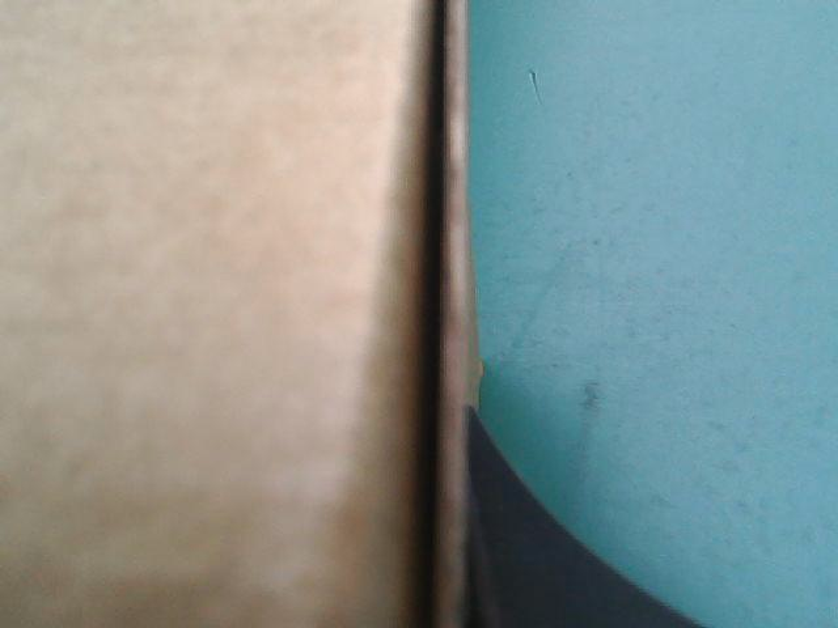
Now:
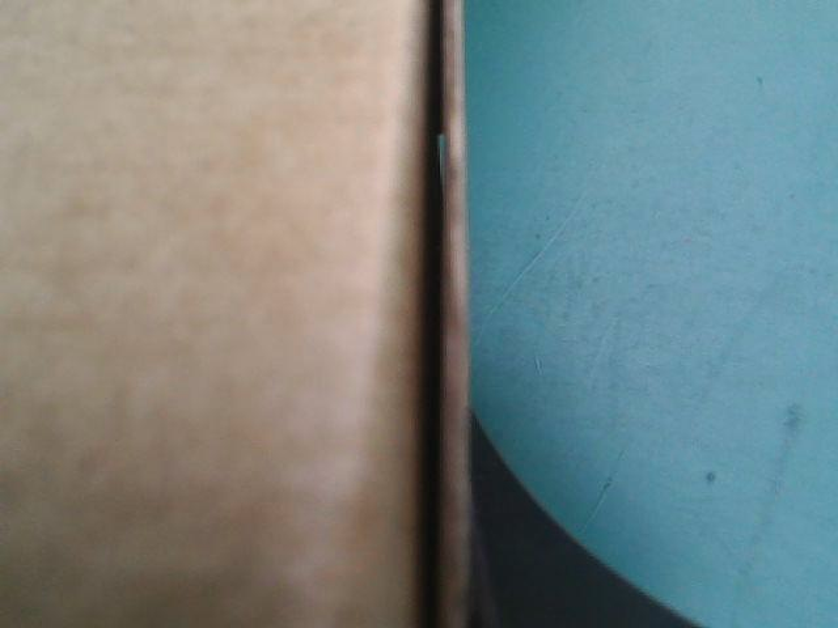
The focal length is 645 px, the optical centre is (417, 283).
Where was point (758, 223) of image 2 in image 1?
[540, 205]
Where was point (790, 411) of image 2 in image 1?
[587, 389]
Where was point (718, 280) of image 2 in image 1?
[506, 267]
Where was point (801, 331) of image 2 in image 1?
[590, 304]
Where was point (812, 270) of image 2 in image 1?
[595, 241]
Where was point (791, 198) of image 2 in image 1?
[568, 176]
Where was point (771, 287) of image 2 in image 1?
[557, 265]
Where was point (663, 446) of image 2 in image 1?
hidden
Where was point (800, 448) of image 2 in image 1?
[601, 427]
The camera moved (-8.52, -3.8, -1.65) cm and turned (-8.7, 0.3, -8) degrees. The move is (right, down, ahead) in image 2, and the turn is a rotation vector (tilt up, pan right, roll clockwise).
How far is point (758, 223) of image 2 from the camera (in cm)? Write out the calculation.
Same point in image 1: (540, 205)
Lens distortion: small
Without the rotation = (540, 205) rotated by (8.7, -0.3, 8) degrees = (557, 122)
Parallax in x = 557 − 758 = -201 px
Pixels from centre = 557 − 417 = 140 px
Depth = (focal length × move right − pixels from centre × move ahead) / parallax = (645 × (-8.52) − 140 × (-1.65)) / (-201) = (-5495.4 − (-231)) / (-201) = -5264.4 / (-201) = 26.2 cm
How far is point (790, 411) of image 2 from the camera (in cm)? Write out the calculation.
Same point in image 1: (587, 389)
Lens distortion: small
Without the rotation = (587, 389) rotated by (8.7, -0.3, 8) degrees = (571, 312)
Parallax in x = 571 − 790 = -219 px
Pixels from centre = 571 − 417 = 154 px
Depth = (focal length × move right − pixels from centre × move ahead) / parallax = (645 × (-8.52) − 154 × (-1.65)) / (-219) = (-5495.4 − (-254.1)) / (-219) = -5241.3 / (-219) = 23.9 cm
